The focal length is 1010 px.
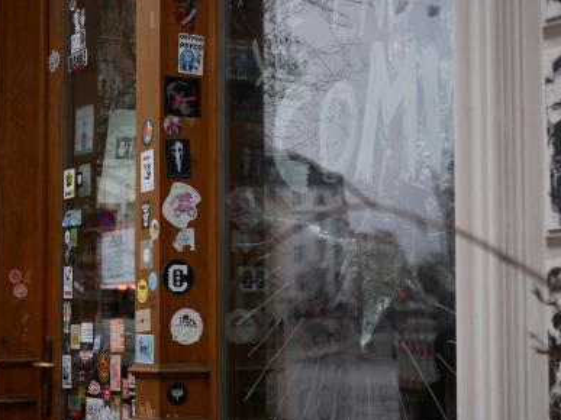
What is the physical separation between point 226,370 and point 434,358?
1.05 meters

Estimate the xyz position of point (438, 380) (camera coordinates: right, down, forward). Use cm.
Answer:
(43, 47, 276)

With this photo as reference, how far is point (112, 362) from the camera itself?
4299 mm

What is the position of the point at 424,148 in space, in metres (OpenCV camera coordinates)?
(0.41, -0.18, 2.88)

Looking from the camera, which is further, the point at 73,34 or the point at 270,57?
the point at 73,34

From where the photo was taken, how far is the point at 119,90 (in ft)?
14.5

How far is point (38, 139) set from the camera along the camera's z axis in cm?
499

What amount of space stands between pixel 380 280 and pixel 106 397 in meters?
1.80

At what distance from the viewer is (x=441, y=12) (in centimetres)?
286

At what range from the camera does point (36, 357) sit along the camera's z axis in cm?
488

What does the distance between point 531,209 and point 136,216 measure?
1982mm

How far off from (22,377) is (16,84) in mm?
1432

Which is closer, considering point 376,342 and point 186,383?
point 376,342

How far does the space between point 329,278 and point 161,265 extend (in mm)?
723

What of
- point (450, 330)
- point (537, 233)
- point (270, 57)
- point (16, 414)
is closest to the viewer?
point (537, 233)

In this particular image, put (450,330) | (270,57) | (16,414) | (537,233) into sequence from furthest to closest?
1. (16,414)
2. (270,57)
3. (450,330)
4. (537,233)

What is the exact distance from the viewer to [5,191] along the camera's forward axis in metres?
4.90

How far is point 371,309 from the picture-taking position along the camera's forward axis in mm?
3016

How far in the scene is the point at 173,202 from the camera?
3671 millimetres

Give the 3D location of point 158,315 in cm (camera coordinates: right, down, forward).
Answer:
(-44, 38, 361)

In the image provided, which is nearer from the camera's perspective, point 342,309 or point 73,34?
point 342,309

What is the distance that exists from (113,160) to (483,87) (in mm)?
2507

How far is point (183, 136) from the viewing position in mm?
3709
